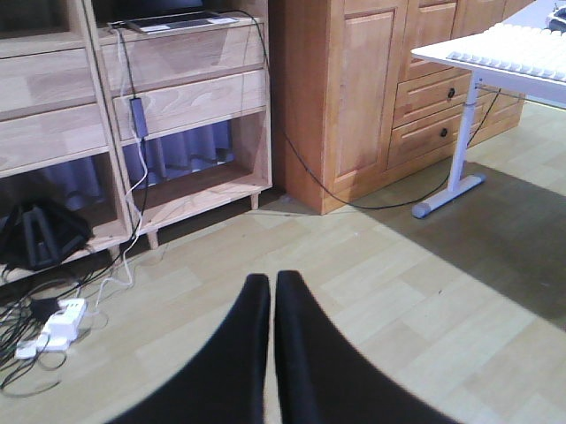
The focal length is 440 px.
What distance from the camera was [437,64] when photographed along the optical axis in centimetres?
187.1

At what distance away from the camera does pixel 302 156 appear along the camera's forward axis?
1.794 m

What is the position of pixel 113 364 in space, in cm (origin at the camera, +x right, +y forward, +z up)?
(-43.4, 120.2, -46.3)

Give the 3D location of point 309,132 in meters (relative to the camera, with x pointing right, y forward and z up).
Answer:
(0.140, 1.702, 0.241)

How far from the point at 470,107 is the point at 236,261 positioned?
1.069m

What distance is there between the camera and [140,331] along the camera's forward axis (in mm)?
1299

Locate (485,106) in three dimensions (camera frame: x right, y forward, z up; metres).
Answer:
(1.078, 2.233, 0.448)

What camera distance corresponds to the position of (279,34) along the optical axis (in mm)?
1652

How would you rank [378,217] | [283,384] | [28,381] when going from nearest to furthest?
[283,384]
[28,381]
[378,217]

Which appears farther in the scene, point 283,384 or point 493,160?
point 493,160

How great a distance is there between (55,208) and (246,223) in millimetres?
694

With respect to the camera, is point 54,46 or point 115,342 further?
point 115,342

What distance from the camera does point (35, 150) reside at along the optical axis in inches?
48.72

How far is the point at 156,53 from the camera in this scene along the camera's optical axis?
1.315m

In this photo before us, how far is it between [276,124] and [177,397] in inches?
71.84

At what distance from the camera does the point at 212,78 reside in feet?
4.789

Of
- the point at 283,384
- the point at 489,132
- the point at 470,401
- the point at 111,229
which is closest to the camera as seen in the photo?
the point at 283,384

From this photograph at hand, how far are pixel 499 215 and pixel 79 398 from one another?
1609mm

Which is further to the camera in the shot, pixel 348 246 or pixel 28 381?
pixel 348 246

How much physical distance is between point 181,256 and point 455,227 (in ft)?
3.462

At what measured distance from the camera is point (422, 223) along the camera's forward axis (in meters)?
1.738

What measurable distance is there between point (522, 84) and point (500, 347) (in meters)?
0.748

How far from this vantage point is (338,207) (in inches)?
73.29
